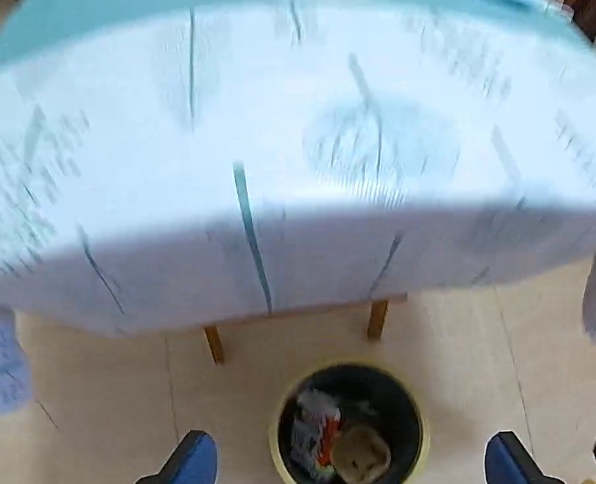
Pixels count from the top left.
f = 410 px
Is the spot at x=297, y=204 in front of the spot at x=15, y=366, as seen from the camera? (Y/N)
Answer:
Y
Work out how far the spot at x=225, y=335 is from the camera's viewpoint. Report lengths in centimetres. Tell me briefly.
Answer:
Close to 83.5 centimetres.
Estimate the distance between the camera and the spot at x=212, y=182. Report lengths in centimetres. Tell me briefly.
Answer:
The camera is 21.2 centimetres from the spot at x=212, y=182.
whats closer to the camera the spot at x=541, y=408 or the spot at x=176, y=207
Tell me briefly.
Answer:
The spot at x=176, y=207 is closer.
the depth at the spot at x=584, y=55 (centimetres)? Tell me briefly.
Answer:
I'd estimate 33.5 centimetres.
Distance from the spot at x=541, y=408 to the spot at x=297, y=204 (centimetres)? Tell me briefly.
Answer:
90.8 centimetres
